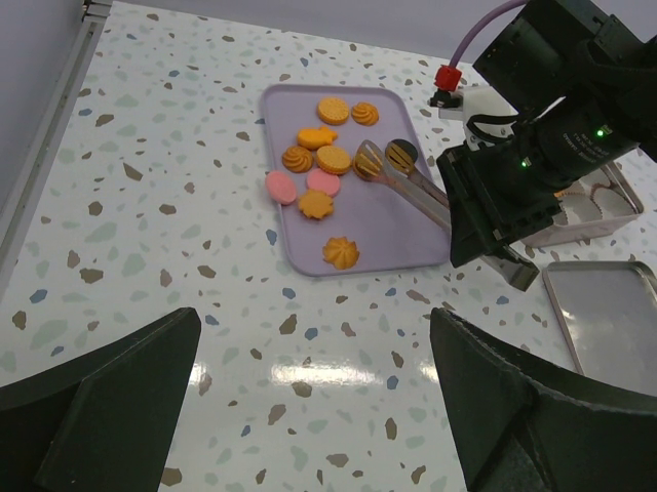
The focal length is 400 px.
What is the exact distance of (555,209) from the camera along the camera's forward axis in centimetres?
36.0

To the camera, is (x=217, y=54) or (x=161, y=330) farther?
(x=217, y=54)

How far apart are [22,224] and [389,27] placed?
0.630 metres

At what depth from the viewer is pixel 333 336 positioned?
432 mm

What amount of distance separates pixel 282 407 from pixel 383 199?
28.9 centimetres

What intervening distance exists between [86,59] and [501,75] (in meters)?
0.556

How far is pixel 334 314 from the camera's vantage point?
0.444m

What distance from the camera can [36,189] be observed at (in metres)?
0.446

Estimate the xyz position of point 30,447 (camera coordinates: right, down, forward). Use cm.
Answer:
(-5.0, 3.2, 6.5)

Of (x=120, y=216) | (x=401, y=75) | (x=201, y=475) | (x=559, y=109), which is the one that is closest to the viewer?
(x=559, y=109)

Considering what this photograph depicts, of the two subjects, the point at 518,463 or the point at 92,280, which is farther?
the point at 92,280

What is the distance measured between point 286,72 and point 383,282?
14.44 inches

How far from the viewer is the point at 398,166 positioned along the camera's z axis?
0.454m

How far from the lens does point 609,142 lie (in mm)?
264

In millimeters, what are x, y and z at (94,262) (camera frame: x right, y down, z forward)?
(-250, 14, 412)

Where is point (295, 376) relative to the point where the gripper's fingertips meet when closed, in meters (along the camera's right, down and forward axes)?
(-0.032, 0.104, 0.255)

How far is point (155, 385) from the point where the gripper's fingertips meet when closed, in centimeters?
5.8

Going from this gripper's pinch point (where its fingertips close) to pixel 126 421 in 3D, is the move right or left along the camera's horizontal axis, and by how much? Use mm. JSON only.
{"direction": "left", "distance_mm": 42}

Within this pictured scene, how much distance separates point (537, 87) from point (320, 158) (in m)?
0.295

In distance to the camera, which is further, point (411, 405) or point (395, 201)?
point (395, 201)

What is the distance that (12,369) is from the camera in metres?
0.352

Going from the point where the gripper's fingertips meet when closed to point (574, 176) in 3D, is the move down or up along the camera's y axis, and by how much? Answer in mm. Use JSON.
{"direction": "up", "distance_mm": 79}

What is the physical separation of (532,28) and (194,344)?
277mm

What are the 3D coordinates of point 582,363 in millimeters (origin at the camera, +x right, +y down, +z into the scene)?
(303, 140, 484)

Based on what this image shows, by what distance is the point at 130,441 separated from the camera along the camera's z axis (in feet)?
0.318

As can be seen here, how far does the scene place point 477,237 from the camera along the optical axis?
0.373 metres

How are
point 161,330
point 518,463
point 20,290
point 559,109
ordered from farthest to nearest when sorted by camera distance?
point 20,290, point 559,109, point 161,330, point 518,463
